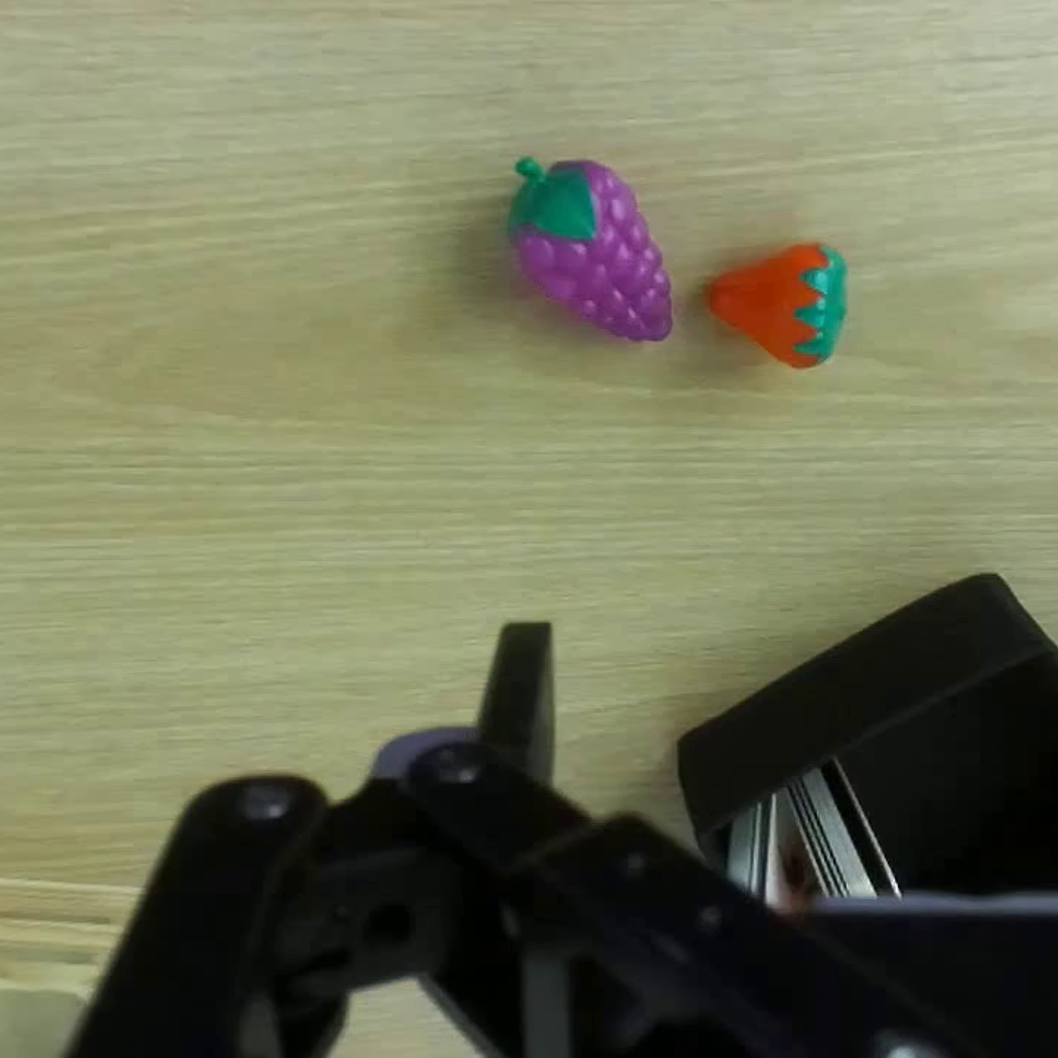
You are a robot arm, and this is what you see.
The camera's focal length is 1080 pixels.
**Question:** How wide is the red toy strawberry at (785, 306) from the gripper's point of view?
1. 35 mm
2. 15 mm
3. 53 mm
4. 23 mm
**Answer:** 3.

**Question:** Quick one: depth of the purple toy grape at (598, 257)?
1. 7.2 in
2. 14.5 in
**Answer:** 2.

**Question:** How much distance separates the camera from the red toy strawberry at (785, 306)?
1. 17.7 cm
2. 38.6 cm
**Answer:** 2.

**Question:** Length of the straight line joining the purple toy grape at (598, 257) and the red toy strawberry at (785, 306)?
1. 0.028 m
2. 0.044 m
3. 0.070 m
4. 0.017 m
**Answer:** 3.

